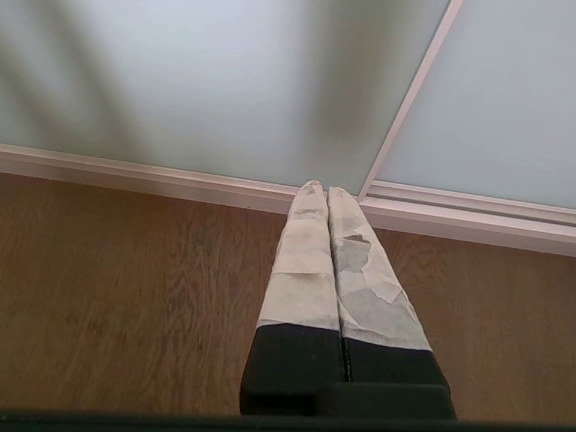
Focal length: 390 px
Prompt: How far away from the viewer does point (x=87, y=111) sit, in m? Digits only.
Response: 0.576

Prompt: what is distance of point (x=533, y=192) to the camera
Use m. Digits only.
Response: 0.616

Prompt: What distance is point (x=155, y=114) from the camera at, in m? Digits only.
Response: 0.563

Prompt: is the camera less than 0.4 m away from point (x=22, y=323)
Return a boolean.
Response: false

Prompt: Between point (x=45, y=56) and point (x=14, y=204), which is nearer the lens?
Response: point (x=45, y=56)

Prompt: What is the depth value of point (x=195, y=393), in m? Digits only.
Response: 0.611

